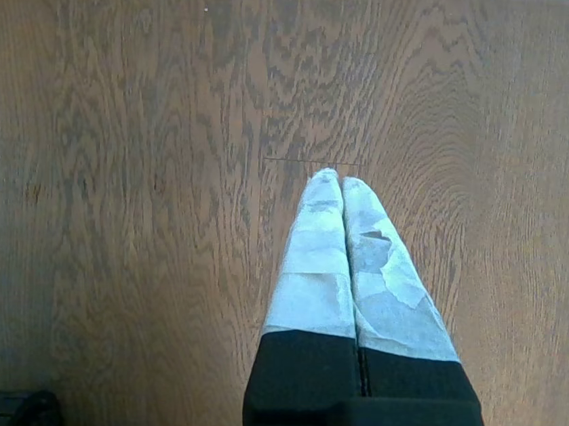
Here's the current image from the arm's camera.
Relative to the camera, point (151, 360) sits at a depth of 569 millimetres.
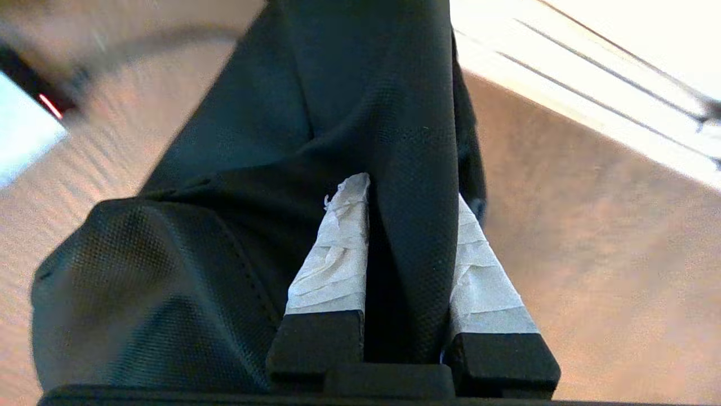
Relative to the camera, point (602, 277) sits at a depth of 796 millimetres.
